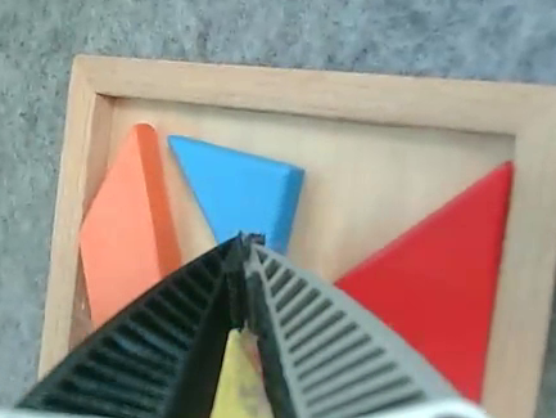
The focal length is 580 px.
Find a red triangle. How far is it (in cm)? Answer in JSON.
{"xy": [428, 284], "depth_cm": 11.2}
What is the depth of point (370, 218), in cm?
12.5
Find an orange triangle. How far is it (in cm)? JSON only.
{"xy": [130, 250], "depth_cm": 14.5}
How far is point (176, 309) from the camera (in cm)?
10.3
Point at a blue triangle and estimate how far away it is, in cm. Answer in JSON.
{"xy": [248, 192], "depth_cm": 13.0}
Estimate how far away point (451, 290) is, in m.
0.110
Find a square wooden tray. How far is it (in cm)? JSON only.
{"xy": [387, 145], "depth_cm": 12.3}
